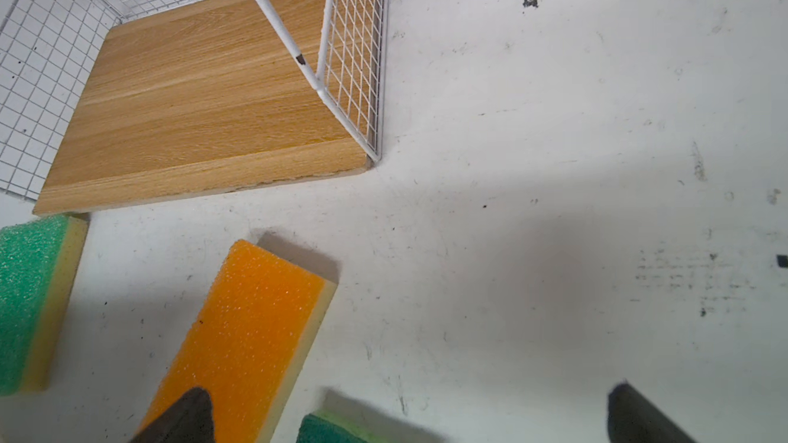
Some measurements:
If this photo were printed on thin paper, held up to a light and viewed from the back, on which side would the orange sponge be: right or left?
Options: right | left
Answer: right
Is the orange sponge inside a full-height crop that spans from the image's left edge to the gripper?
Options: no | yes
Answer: yes
